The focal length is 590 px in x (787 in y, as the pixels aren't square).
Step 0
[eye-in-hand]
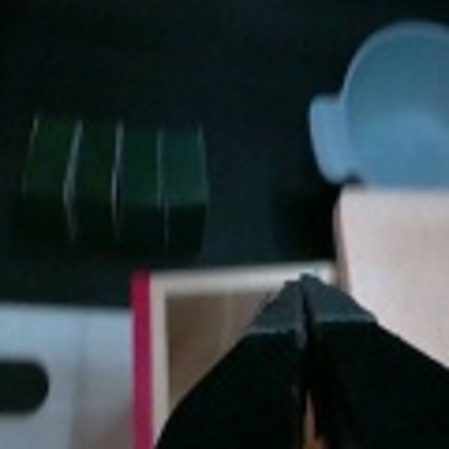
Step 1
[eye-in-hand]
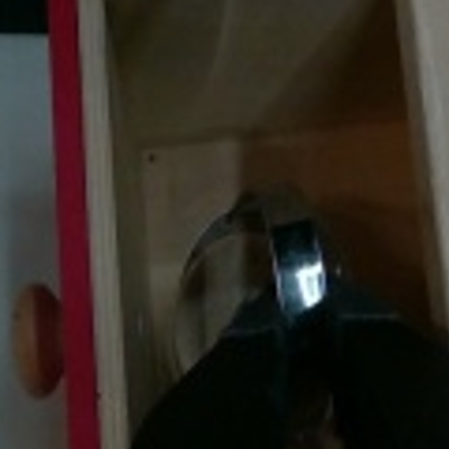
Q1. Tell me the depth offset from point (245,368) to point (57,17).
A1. 1.3 inches

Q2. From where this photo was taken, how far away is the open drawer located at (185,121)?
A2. 7.8 inches

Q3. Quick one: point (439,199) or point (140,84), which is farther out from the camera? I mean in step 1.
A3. point (140,84)

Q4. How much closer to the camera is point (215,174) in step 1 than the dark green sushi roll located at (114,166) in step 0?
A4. 3.8 inches

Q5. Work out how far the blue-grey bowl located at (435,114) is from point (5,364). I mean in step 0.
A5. 11.1 inches

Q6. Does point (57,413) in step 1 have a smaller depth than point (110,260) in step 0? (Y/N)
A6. Y

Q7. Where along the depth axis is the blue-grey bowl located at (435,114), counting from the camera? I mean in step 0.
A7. 15.0 inches

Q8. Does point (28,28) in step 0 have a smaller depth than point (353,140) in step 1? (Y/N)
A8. N

